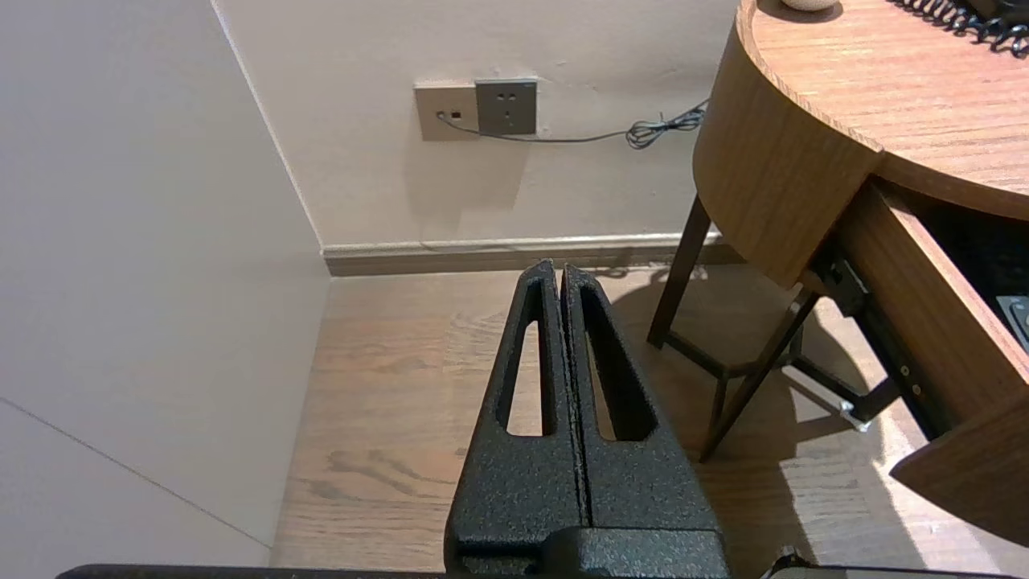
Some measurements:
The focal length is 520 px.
Give the depth of the wooden drawer at column 973, row 360 relative to the camera.
[A] 11.5 cm [B] 32.0 cm [C] 19.2 cm
[B] 32.0 cm

I'm about to grab the wall socket at column 491, row 105. How wide is it?
[A] 7.0 cm [B] 3.5 cm
[A] 7.0 cm

Figure out the length of the wall socket at column 491, row 105.
[A] 17.3 cm [B] 8.8 cm
[A] 17.3 cm

